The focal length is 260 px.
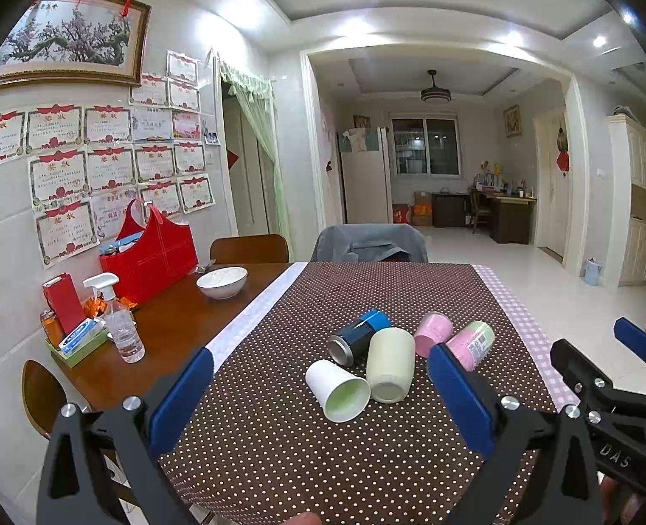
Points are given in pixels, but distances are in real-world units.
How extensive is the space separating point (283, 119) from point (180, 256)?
195.3 cm

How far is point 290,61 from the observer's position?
2110 mm

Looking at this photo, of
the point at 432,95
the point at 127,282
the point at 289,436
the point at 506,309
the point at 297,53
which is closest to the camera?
the point at 289,436

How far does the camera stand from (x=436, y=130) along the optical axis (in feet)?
13.86

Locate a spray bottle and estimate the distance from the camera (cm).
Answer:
(120,325), 44.1 cm

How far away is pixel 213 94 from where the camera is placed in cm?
139.1

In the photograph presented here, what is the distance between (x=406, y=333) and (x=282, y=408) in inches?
8.99

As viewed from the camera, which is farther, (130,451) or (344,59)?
(344,59)

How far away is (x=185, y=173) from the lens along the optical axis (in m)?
1.25

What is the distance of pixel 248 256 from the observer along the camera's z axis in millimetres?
1199

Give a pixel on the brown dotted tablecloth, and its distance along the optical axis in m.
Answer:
(360, 456), 0.258 m

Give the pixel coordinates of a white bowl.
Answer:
[222, 282]

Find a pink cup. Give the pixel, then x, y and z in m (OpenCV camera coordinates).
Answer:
(434,329), at (0.197, 0.116, 0.419)

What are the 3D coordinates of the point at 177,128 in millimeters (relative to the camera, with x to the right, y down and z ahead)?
(-791, -746, 1133)

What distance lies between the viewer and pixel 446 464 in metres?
0.22

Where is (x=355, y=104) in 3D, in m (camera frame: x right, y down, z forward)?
(0.639, -3.052, 4.335)

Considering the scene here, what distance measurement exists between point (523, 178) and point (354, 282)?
4.25 metres

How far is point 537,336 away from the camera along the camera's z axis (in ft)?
1.33

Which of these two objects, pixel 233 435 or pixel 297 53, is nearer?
pixel 233 435

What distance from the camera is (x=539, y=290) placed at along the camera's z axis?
185.0 centimetres

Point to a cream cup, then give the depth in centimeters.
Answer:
(391,365), 33.7 centimeters

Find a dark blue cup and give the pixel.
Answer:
[358, 335]

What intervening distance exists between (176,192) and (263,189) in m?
1.35
